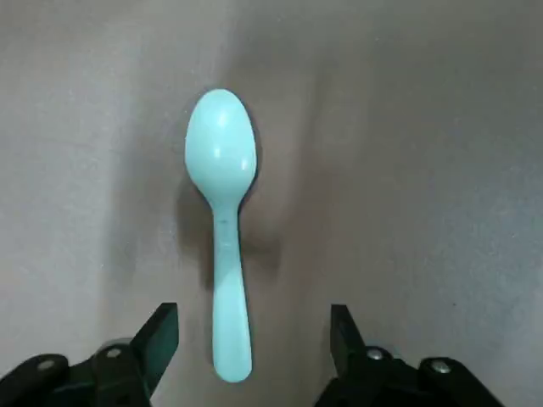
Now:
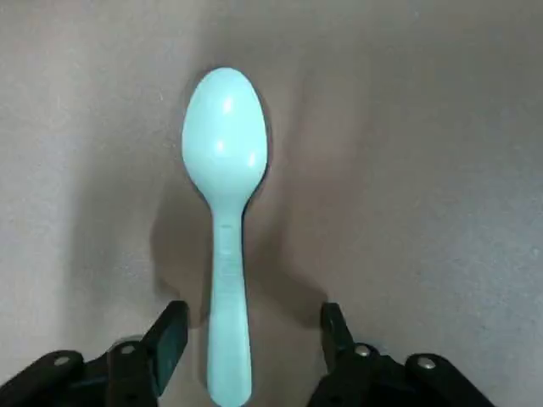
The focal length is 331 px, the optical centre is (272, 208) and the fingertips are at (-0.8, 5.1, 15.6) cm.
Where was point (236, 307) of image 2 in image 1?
[235, 289]
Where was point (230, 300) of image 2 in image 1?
[230, 283]
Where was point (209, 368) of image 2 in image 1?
[214, 342]
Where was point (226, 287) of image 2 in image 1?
[226, 272]
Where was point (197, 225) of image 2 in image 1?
[200, 220]
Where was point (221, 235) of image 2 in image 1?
[220, 229]
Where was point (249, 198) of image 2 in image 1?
[243, 198]
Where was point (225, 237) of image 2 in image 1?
[223, 231]
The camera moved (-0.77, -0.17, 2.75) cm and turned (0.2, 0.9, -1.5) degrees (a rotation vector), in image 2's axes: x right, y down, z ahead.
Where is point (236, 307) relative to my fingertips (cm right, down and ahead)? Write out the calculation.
Match in image 1: (235, 289)
Lens distortion: small
With the camera's turn undone = (235, 289) rotated by (-0.2, -0.9, 1.5) degrees = (228, 289)
Disparity in y = 289 - 307 = -18 px
Pixels from centre = 289 - 208 = 81 px
Depth = (focal length * move down - pixels from centre * move ahead) / disparity = (331 * (-0.17) - 81 * 2.75) / (-18) = (-56.27 - 222.75) / (-18) = -279.02 / (-18) = 15.5 cm
Right of the camera = (x - centre x) * depth / focal length = (236 - 272) * 15.5 / 331 = -1.7 cm
Down from the camera = (y - centre y) * depth / focal length = (307 - 208) * 15.5 / 331 = 4.6 cm
Offset = (right, down, depth) - fingertips = (-1.7, 4.6, 15.5) - (-0.8, 5.1, 15.6) = (-0.9, -0.5, -0.1) cm
Between the fingers? yes
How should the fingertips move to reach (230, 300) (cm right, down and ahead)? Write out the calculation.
Match in image 1: (230, 283)
Lens distortion: small
With the camera's turn undone = (230, 283) rotated by (-0.2, -0.9, 1.5) degrees = (223, 283)
Disparity in y = 283 - 300 = -17 px
Pixels from centre = 283 - 208 = 75 px
Depth = (focal length * move down - pixels from centre * move ahead) / disparity = (331 * (-0.17) - 75 * 2.75) / (-17) = (-56.27 - 206.25) / (-17) = -262.52 / (-17) = 15.4 cm
Right of the camera = (x - centre x) * depth / focal length = (230 - 272) * 15.4 / 331 = -2.0 cm
Down from the camera = (y - centre y) * depth / focal length = (300 - 208) * 15.4 / 331 = 4.3 cm
Offset = (right, down, depth) - fingertips = (-2.0, 4.3, 15.4) - (-0.8, 5.1, 15.6) = (-1.2, -0.8, -0.2) cm
Between the fingers? yes
